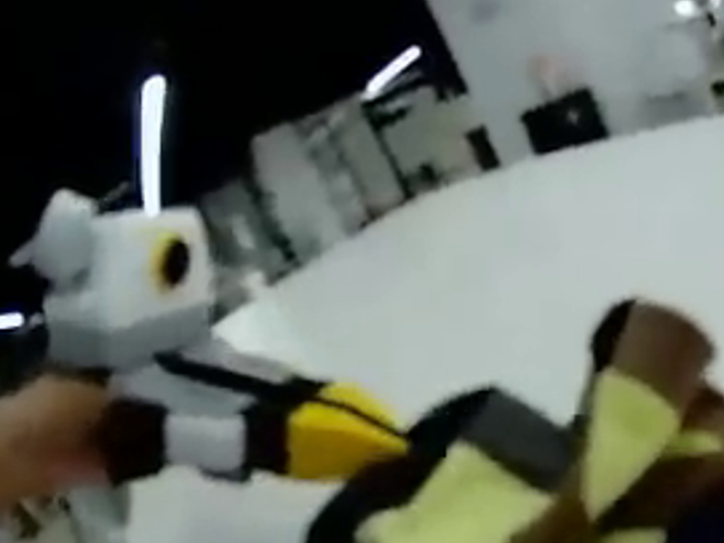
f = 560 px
1. Would you say the spot at 693,100 lies more than 5000 mm from where the camera is?
no
2. Would you say the spot at 121,346 lies more than 400 mm from where the camera is?
no
3. Would you say the spot at 597,159 lies more than 500 mm from where the camera is?
yes
4. Would you say the spot at 583,113 lies more than 2000 mm from where the camera is?
yes
5. Would you say the spot at 311,440 lies more than 300 mm from where the camera is?
no
6. Would you say the spot at 174,541 lies more than 200 mm from where the camera is?
yes
